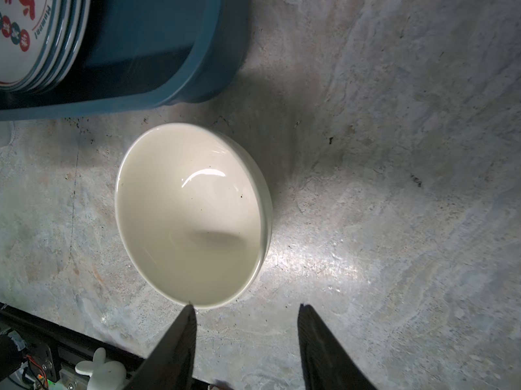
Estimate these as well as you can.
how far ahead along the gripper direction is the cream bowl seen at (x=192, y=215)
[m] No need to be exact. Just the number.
0.12
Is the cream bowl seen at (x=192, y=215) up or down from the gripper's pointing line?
down
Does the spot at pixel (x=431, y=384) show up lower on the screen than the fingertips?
Yep.
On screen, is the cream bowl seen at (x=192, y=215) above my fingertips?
Yep.
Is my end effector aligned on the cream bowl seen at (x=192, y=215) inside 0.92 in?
Nope.
